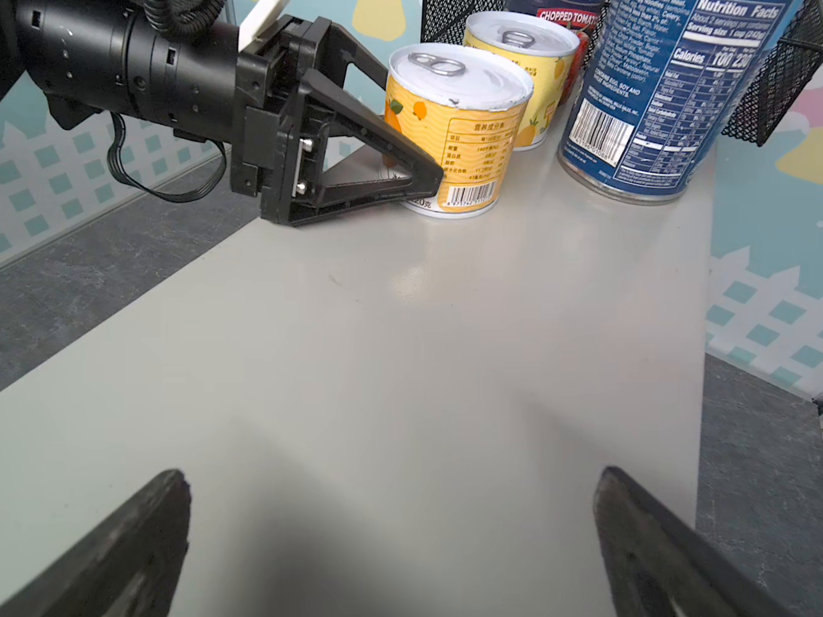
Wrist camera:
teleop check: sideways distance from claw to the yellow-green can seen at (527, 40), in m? 0.090 metres to the right
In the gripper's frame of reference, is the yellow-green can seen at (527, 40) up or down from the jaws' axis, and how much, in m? 0.087 metres up
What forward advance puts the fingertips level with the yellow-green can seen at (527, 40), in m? Roughly 0.235 metres
